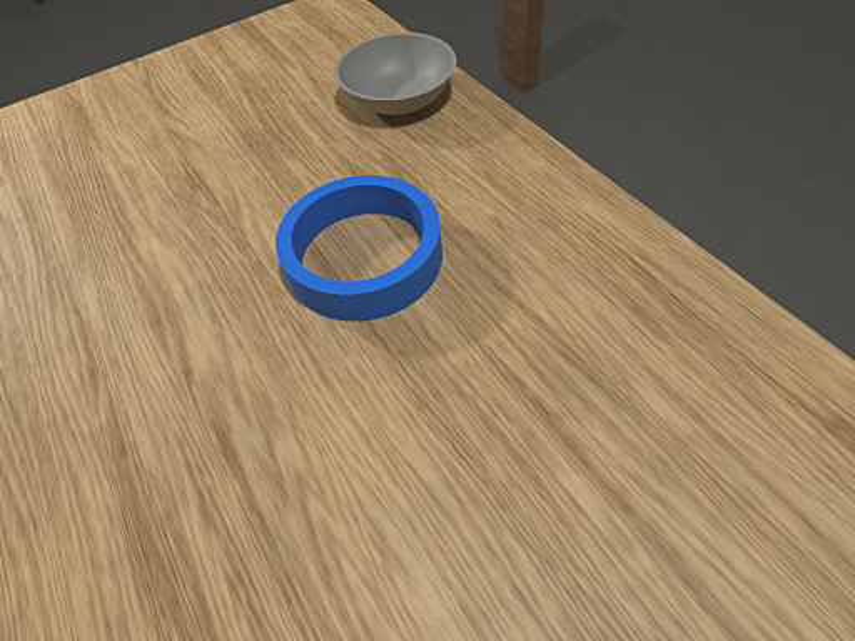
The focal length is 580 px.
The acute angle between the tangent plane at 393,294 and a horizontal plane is 89°.
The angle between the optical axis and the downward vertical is 36°.
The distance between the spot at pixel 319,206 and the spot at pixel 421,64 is 0.17 m.
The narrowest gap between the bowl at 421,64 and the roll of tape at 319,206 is 0.07 m.
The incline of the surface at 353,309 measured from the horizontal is 90°.
